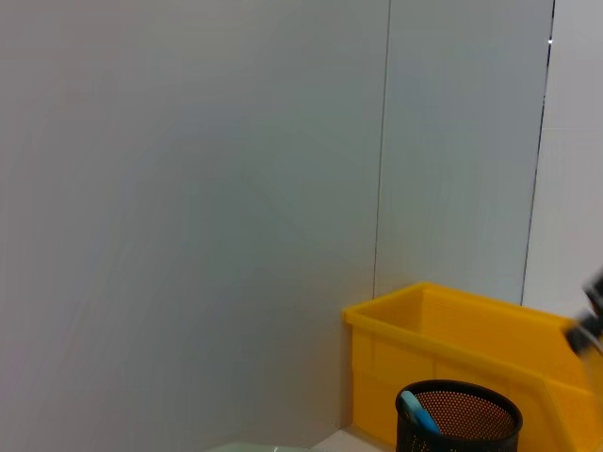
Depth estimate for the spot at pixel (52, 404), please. 0.330 m
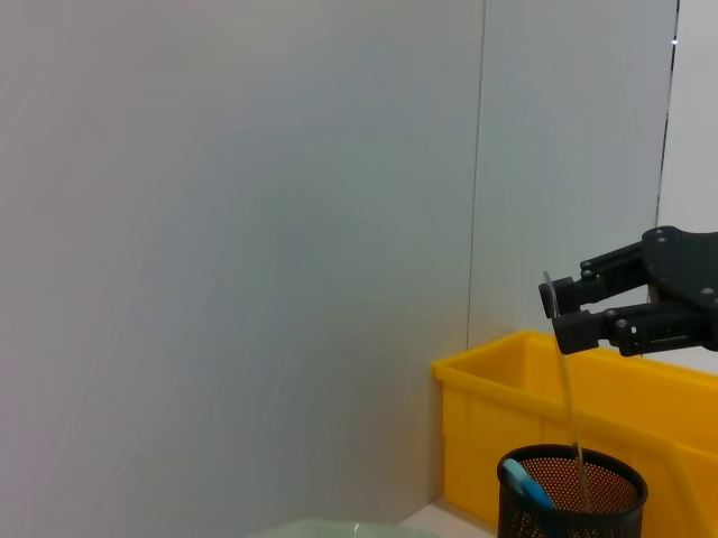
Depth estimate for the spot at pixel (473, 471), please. 0.531 m
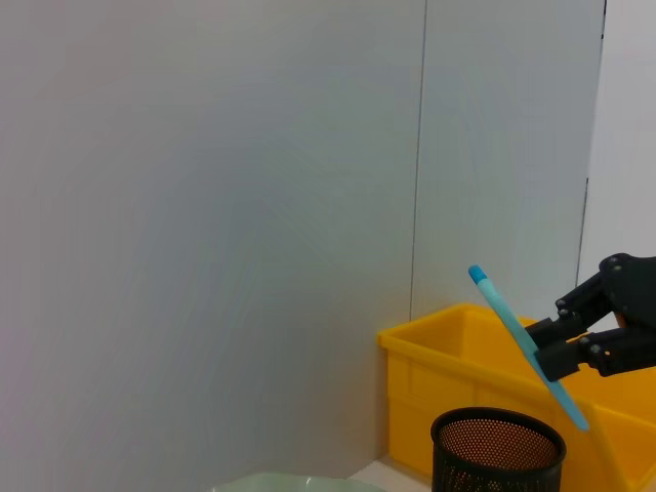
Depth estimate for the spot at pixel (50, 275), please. 0.321 m
